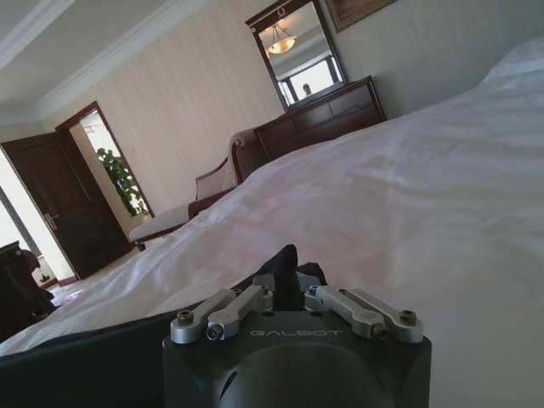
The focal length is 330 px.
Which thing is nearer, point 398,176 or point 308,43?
point 398,176

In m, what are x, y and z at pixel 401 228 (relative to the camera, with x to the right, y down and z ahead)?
(0.153, 0.024, 0.381)

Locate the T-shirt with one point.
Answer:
(94, 366)

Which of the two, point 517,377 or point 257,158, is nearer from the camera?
point 517,377

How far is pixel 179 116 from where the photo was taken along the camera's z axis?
13.214ft

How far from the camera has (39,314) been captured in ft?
9.748

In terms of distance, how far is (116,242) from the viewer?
5.003m

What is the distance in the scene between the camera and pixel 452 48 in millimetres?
2881

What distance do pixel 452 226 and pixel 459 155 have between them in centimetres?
22.6

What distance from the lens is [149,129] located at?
4240mm

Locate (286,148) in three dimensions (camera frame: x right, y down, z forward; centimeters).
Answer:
(17.3, -56.3, 319.3)

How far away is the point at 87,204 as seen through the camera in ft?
15.706

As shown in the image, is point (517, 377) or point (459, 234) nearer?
point (517, 377)

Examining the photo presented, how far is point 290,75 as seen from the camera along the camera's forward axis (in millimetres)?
3386

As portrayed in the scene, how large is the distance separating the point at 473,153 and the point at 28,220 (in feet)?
17.385

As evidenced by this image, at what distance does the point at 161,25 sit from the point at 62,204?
8.867 feet

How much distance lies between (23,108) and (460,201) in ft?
18.632

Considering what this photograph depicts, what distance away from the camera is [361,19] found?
3040 mm
